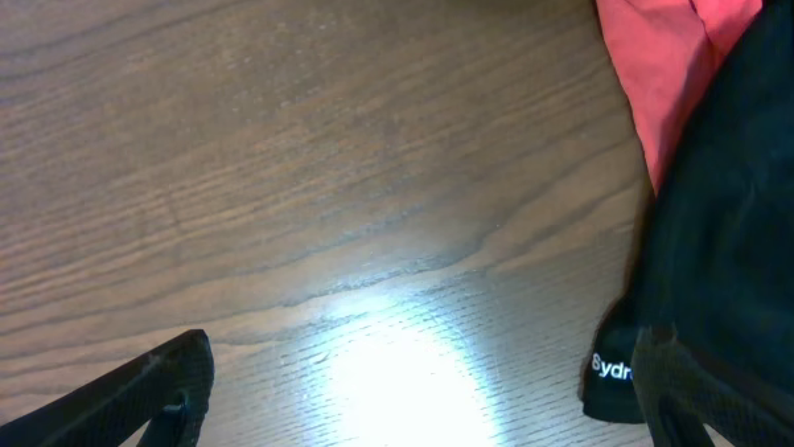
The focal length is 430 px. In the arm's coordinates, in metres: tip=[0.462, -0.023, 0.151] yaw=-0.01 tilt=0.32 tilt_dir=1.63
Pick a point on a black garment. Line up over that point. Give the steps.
Black garment: at (729, 269)
Going straight down, the gripper lands at: (426, 238)
Gap right in the picture ~ 0.166 m
Gap up in the picture ~ -0.012 m
Picture right, in the arm's axes = (cos(yaw), sin(yaw)) = (cos(-0.01), sin(-0.01)) = (1.000, -0.010)
Picture up, in the arm's axes = (-sin(yaw), cos(yaw)) = (0.010, 1.000)
Move = gap right * picture right + gap up * picture up = 0.166 * (1.000, -0.010) + (-0.012) * (0.010, 1.000) = (0.166, -0.014) m
Goal = tip + move = (0.462, -0.023) + (0.166, -0.014) = (0.628, -0.037) m
Length of the move = sqrt(0.166**2 + (-0.014)**2) = 0.167 m
Lined up already (within 0.02 m)? 0.167 >= 0.02, so no
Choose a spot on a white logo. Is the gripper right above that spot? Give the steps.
White logo: at (617, 369)
Going straight down, the gripper lands at: (426, 238)
Gap right in the picture ~ 0.113 m
Gap up in the picture ~ -0.076 m
Picture right, in the arm's axes = (cos(yaw), sin(yaw)) = (cos(-0.01), sin(-0.01)) = (1.000, -0.010)
Picture up, in the arm's axes = (-sin(yaw), cos(yaw)) = (0.010, 1.000)
Move = gap right * picture right + gap up * picture up = 0.113 * (1.000, -0.010) + (-0.076) * (0.010, 1.000) = (0.112, -0.077) m
Goal = tip + move = (0.462, -0.023) + (0.112, -0.077) = (0.574, -0.100) m
Length of the move = sqrt(0.112**2 + (-0.077)**2) = 0.136 m
Lined up (within 0.02 m)? 0.136 >= 0.02, so no
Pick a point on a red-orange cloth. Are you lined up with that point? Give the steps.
Red-orange cloth: at (677, 15)
Going straight down, the gripper lands at: (426, 238)
Gap right in the picture ~ 0.131 m
Gap up in the picture ~ 0.122 m
Picture right, in the arm's axes = (cos(yaw), sin(yaw)) = (cos(-0.01), sin(-0.01)) = (1.000, -0.010)
Picture up, in the arm's axes = (-sin(yaw), cos(yaw)) = (0.010, 1.000)
Move = gap right * picture right + gap up * picture up = 0.131 * (1.000, -0.010) + 0.122 * (0.010, 1.000) = (0.132, 0.121) m
Goal = tip + move = (0.462, -0.023) + (0.132, 0.121) = (0.594, 0.098) m
Length of the move = sqrt(0.132**2 + 0.121**2) = 0.179 m
Lined up (within 0.02 m)? 0.179 >= 0.02, so no
